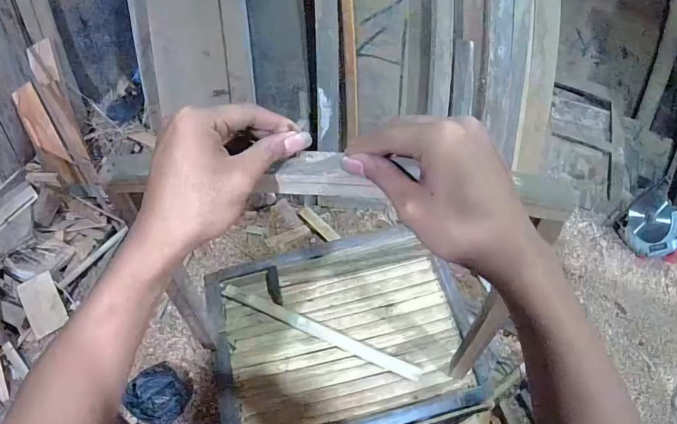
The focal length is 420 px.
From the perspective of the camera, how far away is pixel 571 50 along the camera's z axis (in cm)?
134.7

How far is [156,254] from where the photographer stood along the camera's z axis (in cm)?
24.2

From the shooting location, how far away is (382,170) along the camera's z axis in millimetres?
283

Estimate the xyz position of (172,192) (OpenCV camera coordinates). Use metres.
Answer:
(-0.101, -0.015, 0.245)

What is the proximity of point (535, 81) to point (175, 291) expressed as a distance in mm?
1095

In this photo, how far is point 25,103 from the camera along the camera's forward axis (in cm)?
125.4

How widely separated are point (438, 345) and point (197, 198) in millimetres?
475

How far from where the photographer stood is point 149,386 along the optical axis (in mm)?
879

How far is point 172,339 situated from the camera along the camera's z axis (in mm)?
1002

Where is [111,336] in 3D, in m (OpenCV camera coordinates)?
(-0.142, 0.075, 0.228)

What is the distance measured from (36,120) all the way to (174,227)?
4.946 feet

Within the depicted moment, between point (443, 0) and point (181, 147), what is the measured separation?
1003mm

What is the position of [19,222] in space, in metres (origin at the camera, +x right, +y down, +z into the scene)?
(-1.034, -0.015, 1.098)

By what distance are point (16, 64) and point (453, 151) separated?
181.3cm

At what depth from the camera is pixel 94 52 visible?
146.8 centimetres

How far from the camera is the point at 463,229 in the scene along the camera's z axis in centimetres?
24.2

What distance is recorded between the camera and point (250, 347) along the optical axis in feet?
1.991

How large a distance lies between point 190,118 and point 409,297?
498 millimetres
